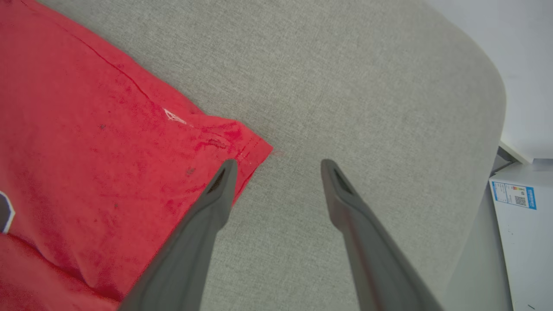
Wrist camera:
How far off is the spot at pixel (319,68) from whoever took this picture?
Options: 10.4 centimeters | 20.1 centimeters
20.1 centimeters

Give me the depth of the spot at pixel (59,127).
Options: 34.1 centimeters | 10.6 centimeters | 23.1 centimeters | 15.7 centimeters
15.7 centimeters

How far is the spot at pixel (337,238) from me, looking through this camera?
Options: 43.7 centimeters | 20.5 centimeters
20.5 centimeters

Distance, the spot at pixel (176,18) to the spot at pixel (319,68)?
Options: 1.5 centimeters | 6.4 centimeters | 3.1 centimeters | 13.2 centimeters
13.2 centimeters

